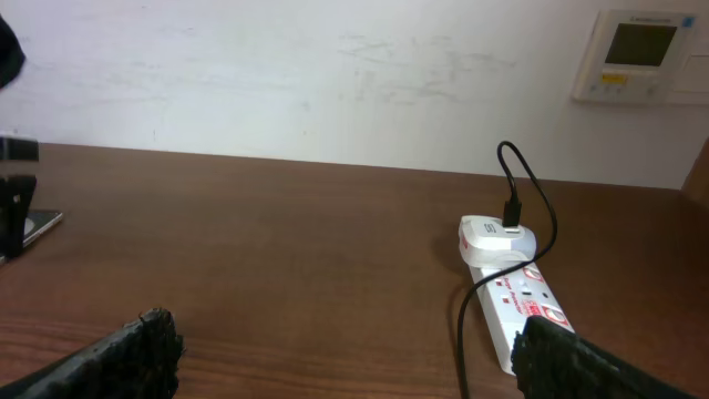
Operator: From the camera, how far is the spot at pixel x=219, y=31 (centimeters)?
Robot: Close to 54.0 cm.
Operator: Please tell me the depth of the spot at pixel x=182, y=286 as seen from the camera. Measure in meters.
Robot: Close to 0.347 m.
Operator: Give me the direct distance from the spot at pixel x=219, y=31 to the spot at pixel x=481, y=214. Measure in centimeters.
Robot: Around 47.0 cm, point to point.
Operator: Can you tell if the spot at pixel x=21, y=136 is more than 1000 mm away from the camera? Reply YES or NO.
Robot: NO
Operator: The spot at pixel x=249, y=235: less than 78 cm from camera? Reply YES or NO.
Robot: YES
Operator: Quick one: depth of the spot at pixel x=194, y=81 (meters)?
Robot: The depth is 0.578 m.
